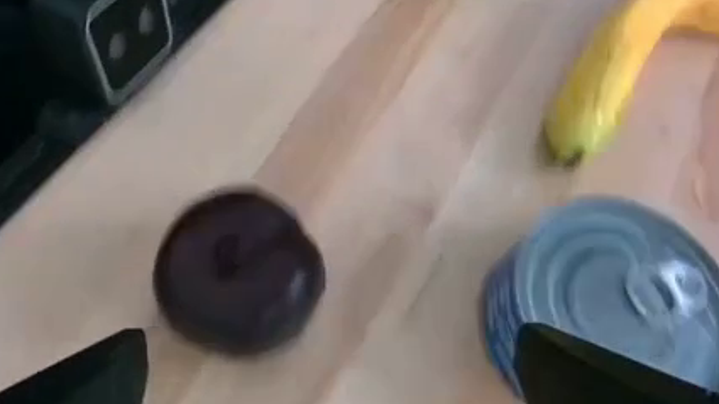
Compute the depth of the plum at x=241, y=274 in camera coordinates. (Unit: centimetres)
16.4
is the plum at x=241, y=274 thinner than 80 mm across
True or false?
true
